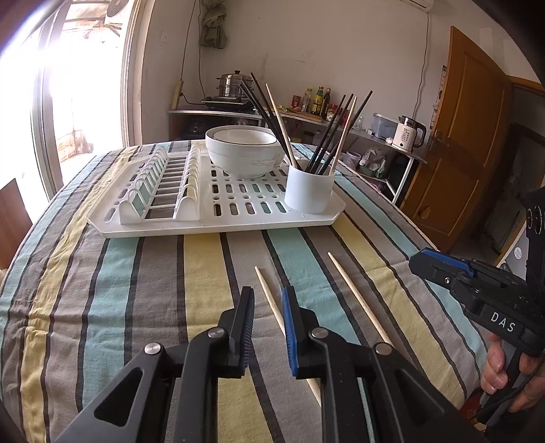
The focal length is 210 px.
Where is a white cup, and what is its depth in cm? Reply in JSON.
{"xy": [307, 194], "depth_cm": 28.0}
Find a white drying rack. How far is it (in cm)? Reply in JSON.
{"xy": [161, 193], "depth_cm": 30.0}
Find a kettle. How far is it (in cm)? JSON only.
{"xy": [407, 126], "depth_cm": 98.0}
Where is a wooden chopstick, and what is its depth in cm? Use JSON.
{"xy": [313, 383], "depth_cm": 13.3}
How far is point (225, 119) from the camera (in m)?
1.342
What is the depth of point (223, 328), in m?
0.084
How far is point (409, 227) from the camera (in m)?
0.352
